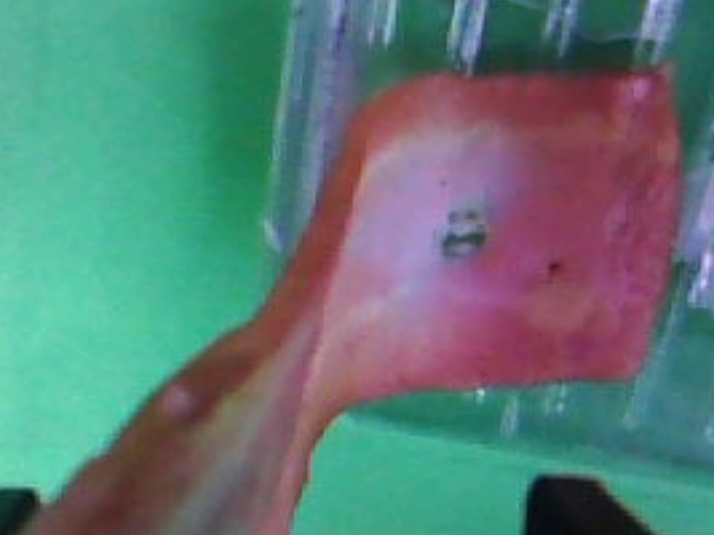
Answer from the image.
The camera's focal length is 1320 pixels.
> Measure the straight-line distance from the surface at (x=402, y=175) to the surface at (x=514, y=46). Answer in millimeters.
21 millimeters
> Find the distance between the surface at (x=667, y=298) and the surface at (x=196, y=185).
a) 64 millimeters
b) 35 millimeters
a) 64 millimeters
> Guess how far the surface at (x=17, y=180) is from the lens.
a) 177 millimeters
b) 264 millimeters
a) 177 millimeters
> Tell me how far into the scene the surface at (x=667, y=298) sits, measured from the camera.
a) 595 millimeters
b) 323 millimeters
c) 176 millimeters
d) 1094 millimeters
c) 176 millimeters
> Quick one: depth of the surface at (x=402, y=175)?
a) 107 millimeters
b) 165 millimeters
b) 165 millimeters
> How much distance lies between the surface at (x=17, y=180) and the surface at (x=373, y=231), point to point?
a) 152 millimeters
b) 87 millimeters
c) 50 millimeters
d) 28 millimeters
c) 50 millimeters
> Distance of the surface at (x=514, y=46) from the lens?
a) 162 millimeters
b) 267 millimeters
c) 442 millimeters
a) 162 millimeters
